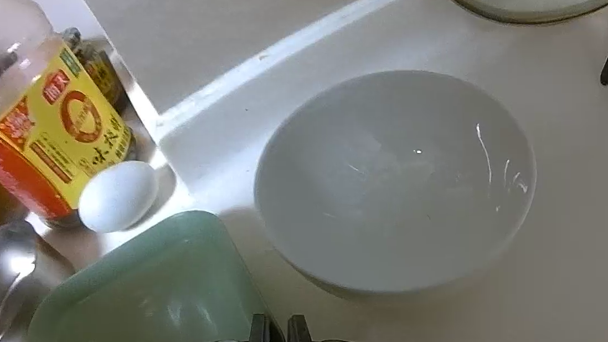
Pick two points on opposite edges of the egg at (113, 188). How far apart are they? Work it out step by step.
Actual size: about 4.4 cm
Opposite edges: (104, 169), (132, 224)
Apparent size = sqrt((132 - 104)^2 + (224 - 169)^2) = 62 px
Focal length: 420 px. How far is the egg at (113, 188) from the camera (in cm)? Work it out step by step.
Depth = focal length * actual size / apparent size = 420 * 4.4 / 62 = 29.8 cm
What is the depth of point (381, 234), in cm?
18.5
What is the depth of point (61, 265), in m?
0.271
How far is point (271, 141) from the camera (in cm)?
20.3
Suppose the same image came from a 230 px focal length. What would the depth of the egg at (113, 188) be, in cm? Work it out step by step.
Depth = focal length * actual size / apparent size = 230 * 4.4 / 62 = 16.3 cm
